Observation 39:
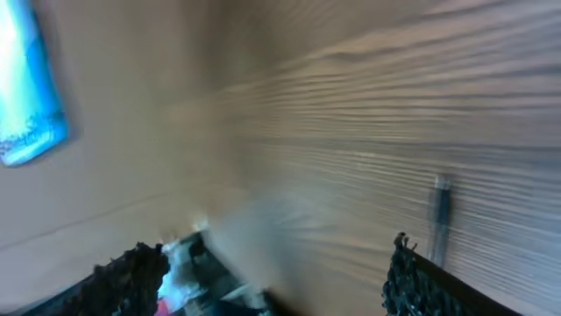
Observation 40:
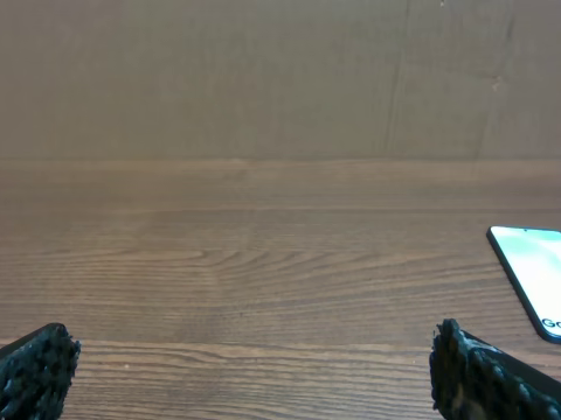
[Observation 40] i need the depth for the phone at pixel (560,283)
355 mm
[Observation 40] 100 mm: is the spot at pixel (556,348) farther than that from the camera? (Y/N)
Y
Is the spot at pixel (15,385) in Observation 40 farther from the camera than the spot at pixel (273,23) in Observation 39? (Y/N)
N
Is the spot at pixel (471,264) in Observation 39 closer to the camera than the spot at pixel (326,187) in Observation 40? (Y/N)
Y
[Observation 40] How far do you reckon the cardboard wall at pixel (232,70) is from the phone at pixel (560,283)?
466 mm
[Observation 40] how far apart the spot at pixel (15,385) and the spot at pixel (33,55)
625 mm
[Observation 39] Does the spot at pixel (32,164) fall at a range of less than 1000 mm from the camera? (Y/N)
Y
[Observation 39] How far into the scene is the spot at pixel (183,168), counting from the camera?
773 mm
